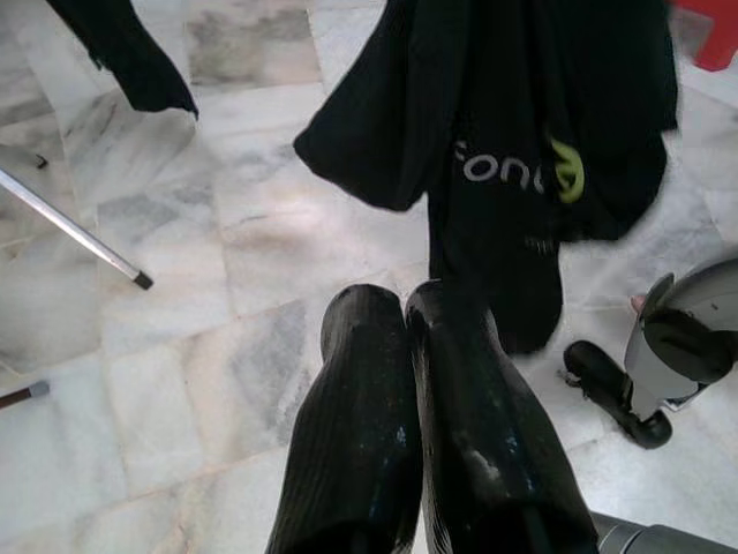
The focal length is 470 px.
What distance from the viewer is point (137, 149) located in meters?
1.024

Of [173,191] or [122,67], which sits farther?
[173,191]

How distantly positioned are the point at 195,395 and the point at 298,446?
2.751ft

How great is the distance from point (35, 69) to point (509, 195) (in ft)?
4.232

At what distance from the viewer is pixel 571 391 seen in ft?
2.506

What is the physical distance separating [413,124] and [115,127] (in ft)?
3.204

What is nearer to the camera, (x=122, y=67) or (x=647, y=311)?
(x=647, y=311)

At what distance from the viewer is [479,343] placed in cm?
7.0

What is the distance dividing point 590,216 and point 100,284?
89.7 centimetres

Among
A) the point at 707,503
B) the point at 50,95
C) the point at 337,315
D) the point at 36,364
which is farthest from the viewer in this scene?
the point at 50,95

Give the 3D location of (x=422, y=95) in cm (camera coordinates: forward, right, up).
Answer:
(30.4, 3.1, 11.6)

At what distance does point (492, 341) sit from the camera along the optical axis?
7.3 cm

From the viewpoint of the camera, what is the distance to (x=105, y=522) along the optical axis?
760 millimetres

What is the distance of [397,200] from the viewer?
380 mm

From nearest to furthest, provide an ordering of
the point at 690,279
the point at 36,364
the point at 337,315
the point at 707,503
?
1. the point at 337,315
2. the point at 690,279
3. the point at 707,503
4. the point at 36,364

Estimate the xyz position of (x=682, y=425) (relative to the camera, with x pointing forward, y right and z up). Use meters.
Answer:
(0.734, 0.484, -0.238)

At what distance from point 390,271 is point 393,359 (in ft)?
2.626

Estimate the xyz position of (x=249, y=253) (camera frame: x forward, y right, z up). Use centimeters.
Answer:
(90.9, -24.2, 4.1)

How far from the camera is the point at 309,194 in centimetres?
94.1

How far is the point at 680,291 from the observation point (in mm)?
422

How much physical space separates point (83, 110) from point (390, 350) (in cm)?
127.3

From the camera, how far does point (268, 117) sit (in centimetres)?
101.5

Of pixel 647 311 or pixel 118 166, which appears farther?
pixel 118 166
